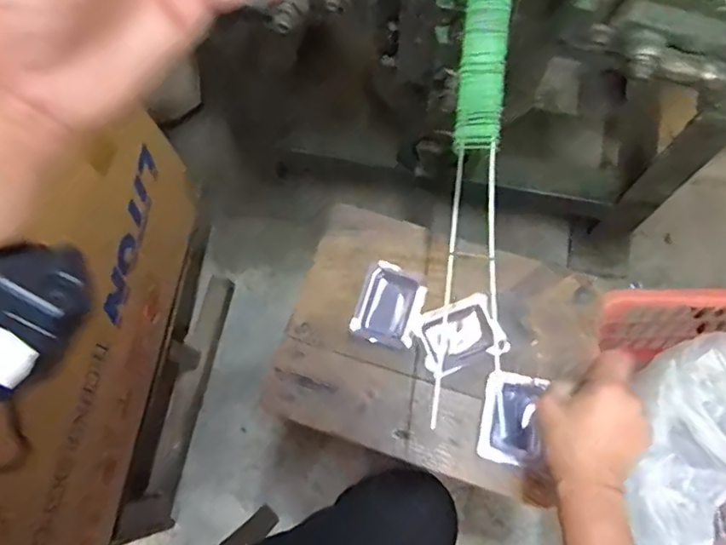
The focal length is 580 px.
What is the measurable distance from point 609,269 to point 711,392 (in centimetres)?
46.9

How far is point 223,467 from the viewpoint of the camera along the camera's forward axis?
3.447ft

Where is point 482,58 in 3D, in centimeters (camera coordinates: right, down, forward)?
(9.9, -17.7, 47.9)

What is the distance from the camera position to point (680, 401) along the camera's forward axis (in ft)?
2.221

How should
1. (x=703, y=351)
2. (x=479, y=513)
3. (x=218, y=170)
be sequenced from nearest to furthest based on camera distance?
(x=703, y=351) < (x=479, y=513) < (x=218, y=170)

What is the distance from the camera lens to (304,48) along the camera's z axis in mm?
1079

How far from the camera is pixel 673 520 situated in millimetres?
597

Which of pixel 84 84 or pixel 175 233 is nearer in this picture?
pixel 84 84

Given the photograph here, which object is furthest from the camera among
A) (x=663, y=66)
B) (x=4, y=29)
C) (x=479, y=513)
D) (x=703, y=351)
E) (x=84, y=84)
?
(x=479, y=513)

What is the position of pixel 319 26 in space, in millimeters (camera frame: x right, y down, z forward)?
(-80, -448, 1053)

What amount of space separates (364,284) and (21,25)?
19.59 inches

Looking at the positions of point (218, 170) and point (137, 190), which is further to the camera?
point (218, 170)

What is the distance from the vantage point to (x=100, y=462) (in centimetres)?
69.3

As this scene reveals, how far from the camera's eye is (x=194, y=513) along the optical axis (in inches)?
40.84

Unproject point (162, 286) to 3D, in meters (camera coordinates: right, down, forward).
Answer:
(-0.287, 0.020, 0.827)

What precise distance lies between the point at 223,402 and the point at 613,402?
777 mm

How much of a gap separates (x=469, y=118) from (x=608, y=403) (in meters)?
0.253

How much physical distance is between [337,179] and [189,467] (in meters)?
0.590

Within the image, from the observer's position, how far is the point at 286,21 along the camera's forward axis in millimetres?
610

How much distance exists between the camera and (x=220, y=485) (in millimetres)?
1050

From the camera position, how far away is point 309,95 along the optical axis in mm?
1061

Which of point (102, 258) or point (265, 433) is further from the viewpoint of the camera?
point (265, 433)

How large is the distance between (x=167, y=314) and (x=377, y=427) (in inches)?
15.87
